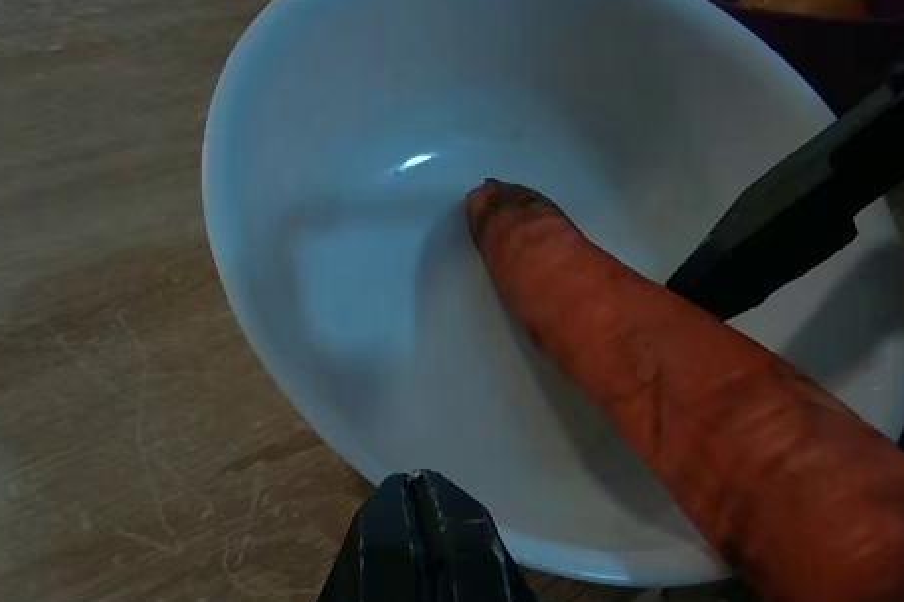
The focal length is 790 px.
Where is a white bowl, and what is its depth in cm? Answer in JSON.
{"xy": [424, 68], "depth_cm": 19.7}
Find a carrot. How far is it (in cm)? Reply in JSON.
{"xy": [869, 555], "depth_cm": 11.2}
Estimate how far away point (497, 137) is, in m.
0.210
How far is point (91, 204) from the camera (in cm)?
29.8
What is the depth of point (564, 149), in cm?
21.3
